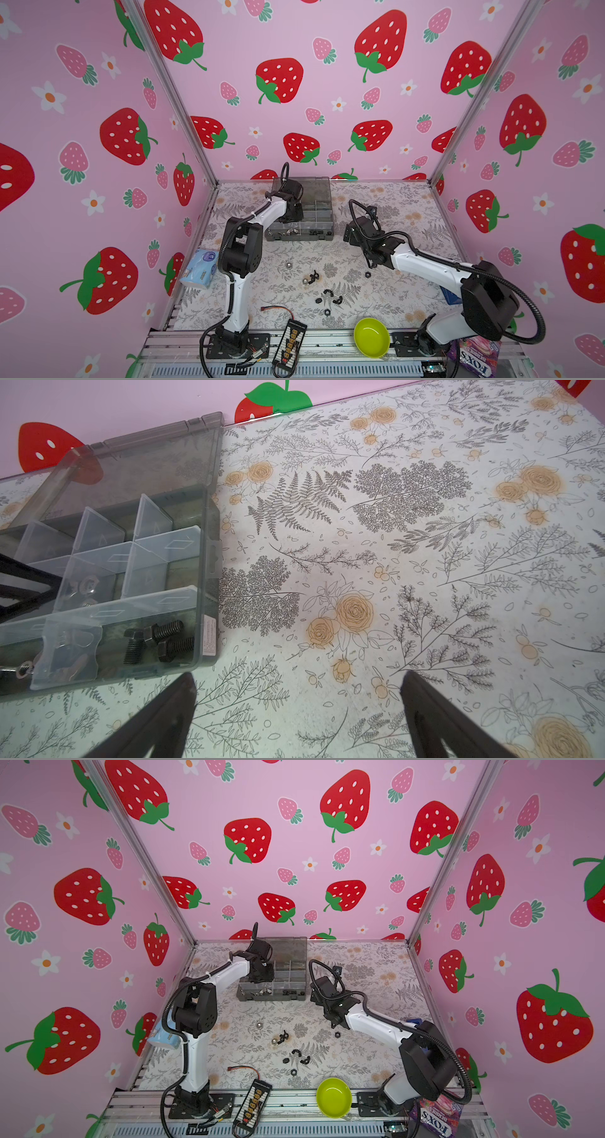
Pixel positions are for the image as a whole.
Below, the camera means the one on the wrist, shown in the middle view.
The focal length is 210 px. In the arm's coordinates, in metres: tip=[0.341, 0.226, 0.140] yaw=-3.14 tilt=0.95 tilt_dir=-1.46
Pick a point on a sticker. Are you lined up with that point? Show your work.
Sticker: pixel (210, 638)
Where the gripper would land, going straight down: (316, 681)
Offset right in the image ≈ -0.100 m
Offset up in the image ≈ 0.035 m
Image right, in the arm's axes = (cos(yaw), sin(yaw)) = (cos(-3.14), sin(-3.14)) = (-1.000, -0.002)
Image up, in the arm's axes = (-sin(yaw), cos(yaw)) = (0.002, -1.000)
Move = offset right × image right + offset up × image up = -0.100 × (-1.000, -0.002) + 0.035 × (0.002, -1.000) = (0.100, -0.035) m
Goal = tip + move = (0.341, 0.226) + (0.100, -0.035) = (0.441, 0.191) m
Length of the move = √(0.100² + (-0.035)²) = 0.106 m
Lined up (within 0.02 m)? 0.106 ≥ 0.02, so no
